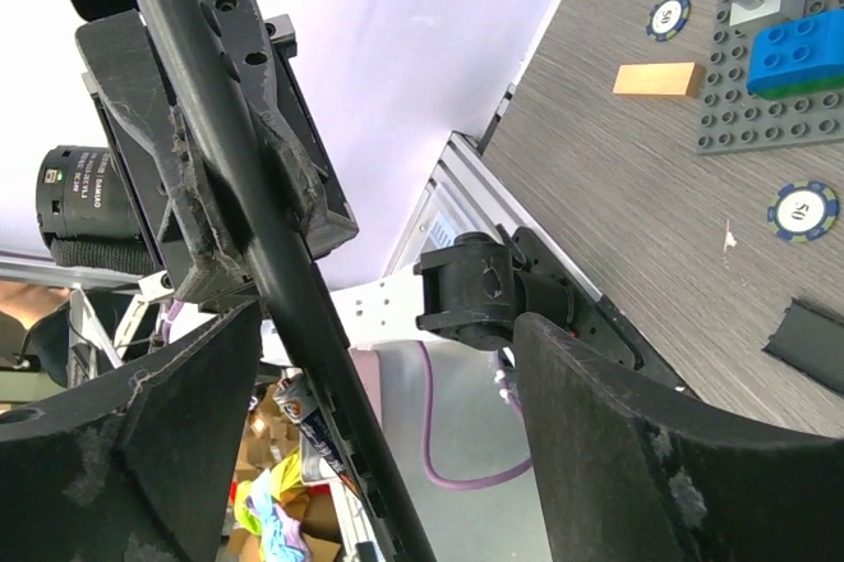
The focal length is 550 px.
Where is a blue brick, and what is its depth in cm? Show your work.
Position in the image: (816, 47)
Endpoints: (804, 18), (816, 79)
Span in pixels = √((816 − 804)² + (79 − 18)²) = 62 px
Real span ≈ 3.6 cm
Distance from the camera = focal length × real span ÷ span in pixels = 550 × 3.6 ÷ 62 = 31.9 cm
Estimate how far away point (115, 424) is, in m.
0.07
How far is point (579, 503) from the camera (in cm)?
9.3
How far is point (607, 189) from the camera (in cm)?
49.7
